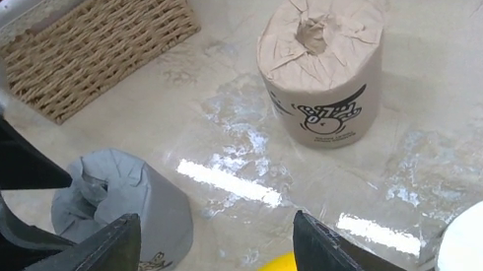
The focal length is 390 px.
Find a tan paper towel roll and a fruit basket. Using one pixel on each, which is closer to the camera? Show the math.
Tan paper towel roll: at (319, 47), depth ≈ 31.8 cm
Fruit basket: at (103, 11), depth ≈ 43.4 cm
Depths: 31.8 < 43.4
Closer: tan paper towel roll
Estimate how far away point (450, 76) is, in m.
0.387
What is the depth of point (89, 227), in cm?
33.6
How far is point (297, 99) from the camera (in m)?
0.326
